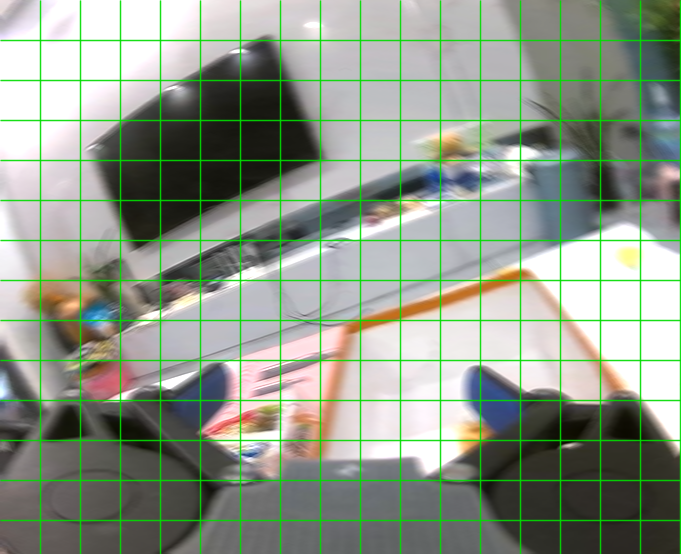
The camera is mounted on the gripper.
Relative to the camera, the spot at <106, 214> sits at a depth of 1.89 meters.
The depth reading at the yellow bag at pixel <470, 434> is 0.29 meters.
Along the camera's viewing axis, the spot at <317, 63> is 1.56 meters out.
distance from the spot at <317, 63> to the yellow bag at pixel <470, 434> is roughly 1.74 meters
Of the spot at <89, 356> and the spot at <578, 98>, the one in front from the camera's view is the spot at <578, 98>.
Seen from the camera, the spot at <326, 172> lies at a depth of 1.76 meters.
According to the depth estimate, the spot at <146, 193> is 1.74 meters from the camera.
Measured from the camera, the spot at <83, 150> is 1.75 meters away.
